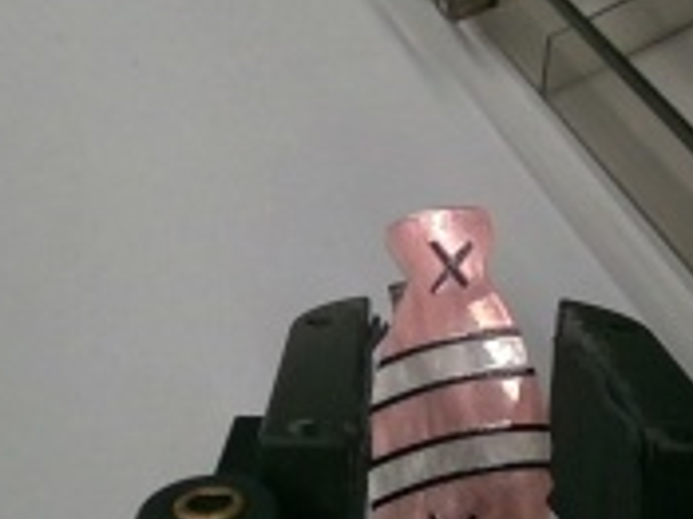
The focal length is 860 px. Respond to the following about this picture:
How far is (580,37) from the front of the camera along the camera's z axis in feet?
0.53

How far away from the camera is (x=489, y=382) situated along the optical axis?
0.09 meters

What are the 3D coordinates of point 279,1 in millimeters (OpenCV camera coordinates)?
(-16, -63, 216)

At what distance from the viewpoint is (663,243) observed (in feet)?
0.55

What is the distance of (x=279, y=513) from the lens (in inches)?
2.68

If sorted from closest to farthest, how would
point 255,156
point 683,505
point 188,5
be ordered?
1. point 683,505
2. point 255,156
3. point 188,5

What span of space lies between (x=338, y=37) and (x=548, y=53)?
5.4cm

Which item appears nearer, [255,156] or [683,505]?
[683,505]

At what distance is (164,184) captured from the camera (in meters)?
0.19

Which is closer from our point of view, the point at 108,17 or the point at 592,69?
the point at 592,69

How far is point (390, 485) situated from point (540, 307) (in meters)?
0.08

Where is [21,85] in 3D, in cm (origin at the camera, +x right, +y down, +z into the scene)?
(-7.7, -4.1, 20.9)

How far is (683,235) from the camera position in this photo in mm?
161

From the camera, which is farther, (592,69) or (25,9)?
(25,9)

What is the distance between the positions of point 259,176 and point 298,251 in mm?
22

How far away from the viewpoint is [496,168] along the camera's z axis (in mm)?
183

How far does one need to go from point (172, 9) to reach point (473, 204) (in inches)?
3.70

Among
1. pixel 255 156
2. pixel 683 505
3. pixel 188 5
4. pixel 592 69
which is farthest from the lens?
pixel 188 5

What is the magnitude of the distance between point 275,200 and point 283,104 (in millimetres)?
27

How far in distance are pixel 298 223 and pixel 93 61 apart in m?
0.07

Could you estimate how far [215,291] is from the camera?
173mm

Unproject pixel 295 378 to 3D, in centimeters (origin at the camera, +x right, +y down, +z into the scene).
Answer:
(-0.5, 1.1, 8.0)

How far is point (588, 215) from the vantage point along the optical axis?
174mm
